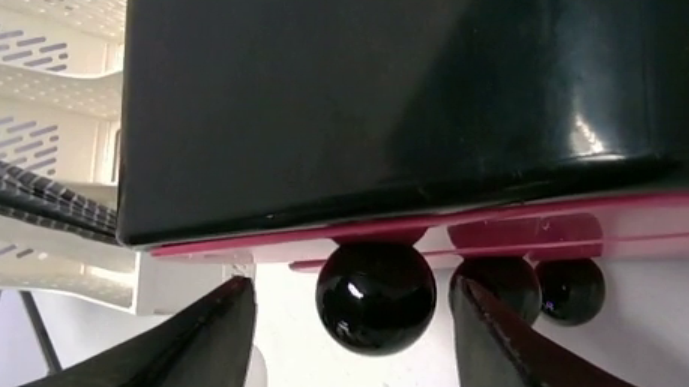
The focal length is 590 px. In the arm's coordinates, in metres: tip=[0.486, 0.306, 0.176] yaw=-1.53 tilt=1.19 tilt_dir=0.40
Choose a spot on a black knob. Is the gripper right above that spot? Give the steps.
Black knob: pixel (376, 285)
Where the gripper would land: (353, 291)
Offset right in the image ≈ 0.012 m
Offset up in the image ≈ 0.001 m
Image right, in the arm's axes = (cos(yaw), sin(yaw)) = (cos(-1.53), sin(-1.53)) = (0.041, -0.999)
Image up, in the arm's axes = (-sin(yaw), cos(yaw)) = (0.999, 0.041)
Move = offset right × image right + offset up × image up = 0.012 × (0.041, -0.999) + 0.001 × (0.999, 0.041) = (0.001, -0.012) m
New position = tip + move = (0.486, 0.306) + (0.001, -0.012) = (0.487, 0.294) m
Distance to move = √(0.001² + (-0.012)²) = 0.012 m
Lined up (within 0.02 m)? 0.012 < 0.02, so yes
